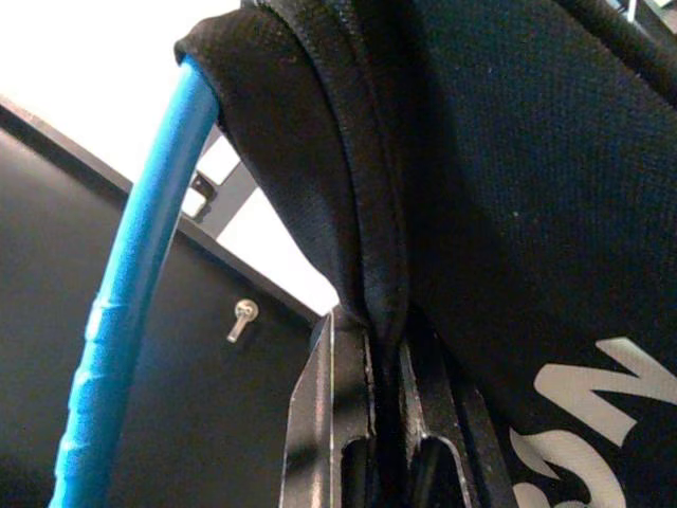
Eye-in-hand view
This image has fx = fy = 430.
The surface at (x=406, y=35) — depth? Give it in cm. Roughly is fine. Approximately 7 cm
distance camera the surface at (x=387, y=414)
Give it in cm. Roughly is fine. Approximately 7 cm
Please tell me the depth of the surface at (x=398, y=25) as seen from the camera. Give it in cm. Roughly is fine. Approximately 7 cm
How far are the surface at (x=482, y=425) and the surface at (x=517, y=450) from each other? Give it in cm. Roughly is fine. Approximately 5 cm
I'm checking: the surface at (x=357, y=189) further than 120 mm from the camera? No
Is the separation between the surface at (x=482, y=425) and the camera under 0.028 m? No
